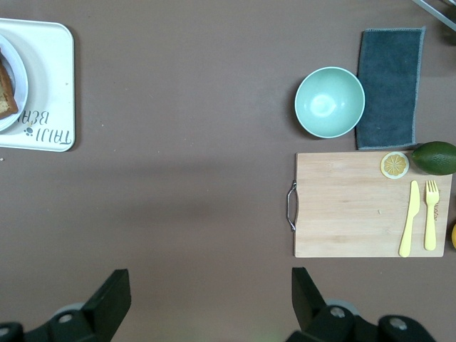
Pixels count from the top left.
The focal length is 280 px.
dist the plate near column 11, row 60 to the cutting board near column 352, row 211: 79.7 cm.
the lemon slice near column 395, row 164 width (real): 6.0 cm.
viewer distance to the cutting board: 60.2 cm.
